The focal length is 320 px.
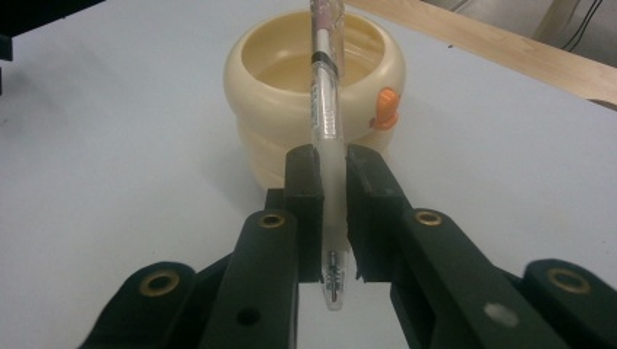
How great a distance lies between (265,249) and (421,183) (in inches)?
7.64

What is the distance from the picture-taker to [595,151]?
0.246m

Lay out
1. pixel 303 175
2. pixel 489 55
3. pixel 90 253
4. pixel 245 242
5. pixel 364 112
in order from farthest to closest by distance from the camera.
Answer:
1. pixel 489 55
2. pixel 90 253
3. pixel 364 112
4. pixel 303 175
5. pixel 245 242

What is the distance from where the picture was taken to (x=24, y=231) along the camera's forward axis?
0.226 meters

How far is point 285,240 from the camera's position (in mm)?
68

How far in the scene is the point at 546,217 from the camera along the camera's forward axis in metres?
0.215

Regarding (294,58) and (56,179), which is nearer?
(294,58)

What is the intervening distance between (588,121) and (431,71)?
0.136m

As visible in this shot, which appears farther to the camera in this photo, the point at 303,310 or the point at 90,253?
the point at 90,253

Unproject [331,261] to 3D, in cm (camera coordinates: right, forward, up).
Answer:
(0.7, 9.2, -2.5)

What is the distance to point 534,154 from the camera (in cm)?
24.7

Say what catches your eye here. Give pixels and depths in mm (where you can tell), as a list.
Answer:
- clear pen [326,109]
- small orange knob [387,108]: 158 mm

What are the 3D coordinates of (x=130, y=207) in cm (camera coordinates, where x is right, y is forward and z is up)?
(-13.2, 23.4, -2.5)

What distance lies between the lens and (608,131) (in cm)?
25.8

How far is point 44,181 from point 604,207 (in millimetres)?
419

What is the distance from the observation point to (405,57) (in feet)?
1.067

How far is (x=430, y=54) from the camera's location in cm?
32.7

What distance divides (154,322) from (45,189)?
0.877 ft
